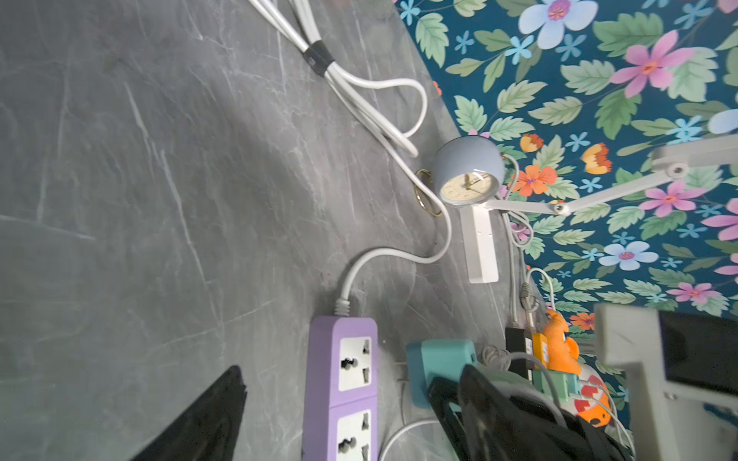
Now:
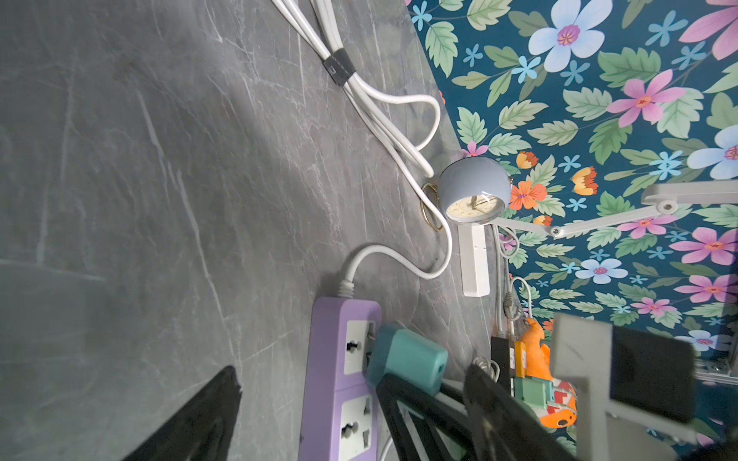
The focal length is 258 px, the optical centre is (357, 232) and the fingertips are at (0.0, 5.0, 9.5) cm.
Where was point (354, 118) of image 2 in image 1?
[338, 106]
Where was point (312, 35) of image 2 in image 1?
[289, 29]
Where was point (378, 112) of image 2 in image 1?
[358, 98]
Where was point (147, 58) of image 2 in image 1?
[133, 55]
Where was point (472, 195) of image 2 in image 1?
[464, 174]
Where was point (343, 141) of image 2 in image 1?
[326, 128]
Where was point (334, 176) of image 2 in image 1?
[317, 159]
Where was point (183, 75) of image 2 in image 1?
[166, 68]
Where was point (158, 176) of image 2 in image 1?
[143, 154]
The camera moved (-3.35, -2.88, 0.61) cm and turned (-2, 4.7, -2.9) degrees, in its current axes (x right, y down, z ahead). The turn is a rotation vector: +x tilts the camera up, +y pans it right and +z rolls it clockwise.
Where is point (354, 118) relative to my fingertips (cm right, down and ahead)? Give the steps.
Same point in image 1: (338, 106)
Lens distortion: small
Corrected for the turn = (338, 106) rotated by (2, -4.7, 2.9) degrees = (323, 92)
Disparity in x = 323 - 354 = -31 px
Pixels from centre = 323 - 357 = -34 px
Depth = (focal length * move right - pixels from centre * move ahead) / disparity = (258 * (-3.35) - (-34) * 0.61) / (-31) = (-864.3 - (-20.74)) / (-31) = -843.56 / (-31) = 27.2 cm
Right of the camera ≈ -0.3 cm
Down from the camera ≈ -11.3 cm
Offset = (right, down, depth) - fingertips = (-0.3, -11.3, 27.2) - (0.0, 5.0, 9.5) = (-0.3, -16.3, 17.7) cm
Is that point where the fingertips would close? no
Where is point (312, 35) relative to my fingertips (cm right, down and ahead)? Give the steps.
Same point in image 1: (289, 29)
Lens distortion: small
Corrected for the turn = (289, 29) rotated by (2, -4.7, 2.9) degrees = (275, 5)
Disparity in x = 275 - 312 = -37 px
Pixels from centre = 275 - 357 = -82 px
Depth = (focal length * move right - pixels from centre * move ahead) / disparity = (258 * (-3.35) - (-82) * 0.61) / (-37) = (-864.3 - (-50.02)) / (-37) = -814.28 / (-37) = 22.0 cm
Right of the camera ≈ -3.7 cm
Down from the camera ≈ -15.7 cm
Offset = (right, down, depth) - fingertips = (-3.7, -15.7, 22.0) - (0.0, 5.0, 9.5) = (-3.7, -20.7, 12.5) cm
Is that point where the fingertips would close? no
